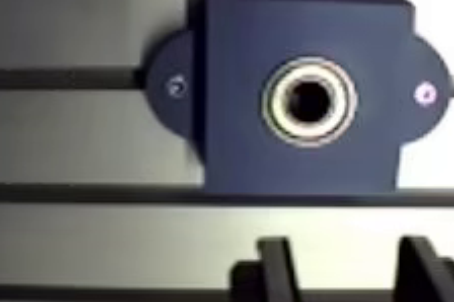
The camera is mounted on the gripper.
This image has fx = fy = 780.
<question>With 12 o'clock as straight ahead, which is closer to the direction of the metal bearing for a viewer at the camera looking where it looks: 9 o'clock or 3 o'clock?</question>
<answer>3 o'clock</answer>
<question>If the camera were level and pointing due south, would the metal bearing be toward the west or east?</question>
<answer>west</answer>
